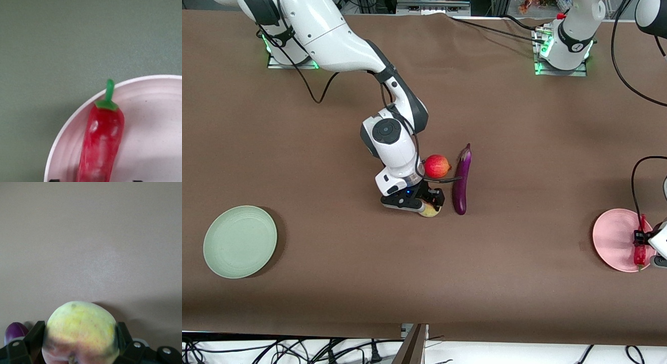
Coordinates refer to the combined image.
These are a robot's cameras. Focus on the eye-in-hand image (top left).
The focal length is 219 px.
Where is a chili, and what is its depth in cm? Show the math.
Position in the image: (97, 163)
Opposite edges: (80, 157), (113, 165)
Size in pixels = √((113 - 80)² + (165 - 157)²) = 34 px
Physical size ≈ 2.8 cm
Distance from the camera = focal length × physical size / size in pixels = 219 × 2.8 / 34 = 18.0 cm
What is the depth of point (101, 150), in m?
0.174
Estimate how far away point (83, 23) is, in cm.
19.7
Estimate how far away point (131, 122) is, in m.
0.194
